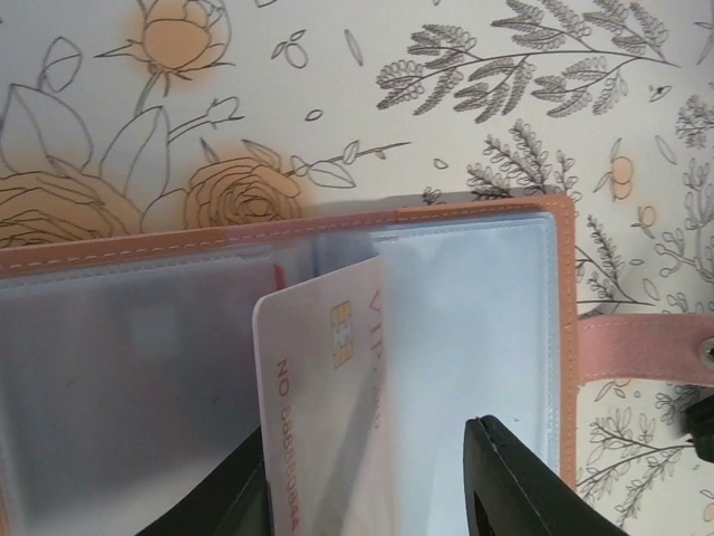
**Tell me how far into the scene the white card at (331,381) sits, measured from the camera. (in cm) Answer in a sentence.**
In camera coordinates, the white card at (331,381) has a depth of 10.0 centimetres.

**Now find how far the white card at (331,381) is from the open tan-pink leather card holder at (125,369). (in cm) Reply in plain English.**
Straight-line distance, the open tan-pink leather card holder at (125,369) to the white card at (331,381): 4.3 centimetres.

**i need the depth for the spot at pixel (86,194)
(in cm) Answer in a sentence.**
From where the picture was taken, the spot at pixel (86,194) is about 9.9 centimetres away.

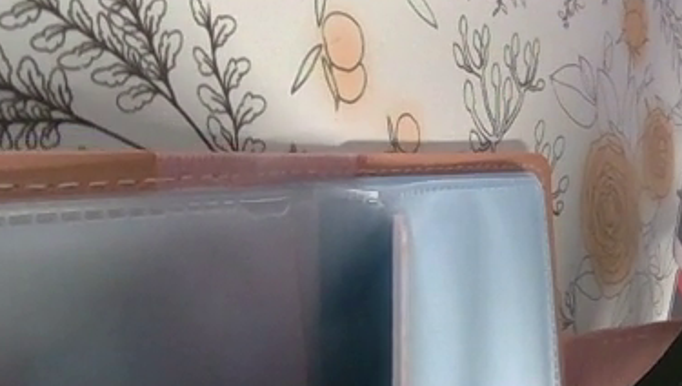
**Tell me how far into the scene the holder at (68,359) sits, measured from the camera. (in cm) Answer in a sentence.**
In camera coordinates, the holder at (68,359) has a depth of 8.3 centimetres.

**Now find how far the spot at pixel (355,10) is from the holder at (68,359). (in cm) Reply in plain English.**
Straight-line distance, the holder at (68,359) to the spot at pixel (355,10): 6.5 centimetres.

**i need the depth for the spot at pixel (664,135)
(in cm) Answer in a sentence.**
From where the picture was taken, the spot at pixel (664,135) is about 22.8 centimetres away.

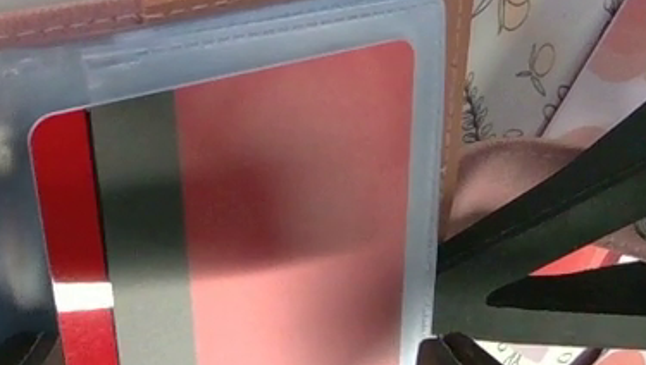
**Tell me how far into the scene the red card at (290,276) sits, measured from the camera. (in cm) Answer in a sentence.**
In camera coordinates, the red card at (290,276) has a depth of 11.7 centimetres.

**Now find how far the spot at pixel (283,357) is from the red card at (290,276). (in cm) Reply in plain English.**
Straight-line distance, the red card at (290,276) to the spot at pixel (283,357): 1.6 centimetres.

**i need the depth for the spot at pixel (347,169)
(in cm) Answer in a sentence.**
From where the picture was taken, the spot at pixel (347,169) is about 11.6 centimetres away.

